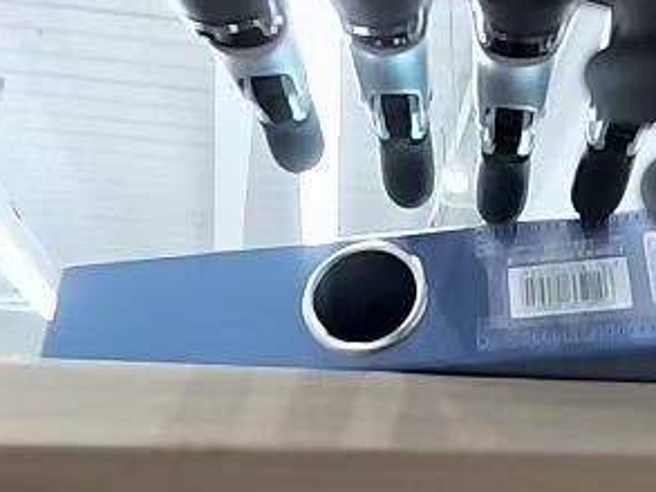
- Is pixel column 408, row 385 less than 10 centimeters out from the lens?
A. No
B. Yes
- A
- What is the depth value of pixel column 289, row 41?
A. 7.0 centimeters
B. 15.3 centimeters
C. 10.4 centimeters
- B
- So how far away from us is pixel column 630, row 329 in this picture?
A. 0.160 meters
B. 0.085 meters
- A
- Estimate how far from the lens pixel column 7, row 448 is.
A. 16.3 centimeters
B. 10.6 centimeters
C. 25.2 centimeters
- A
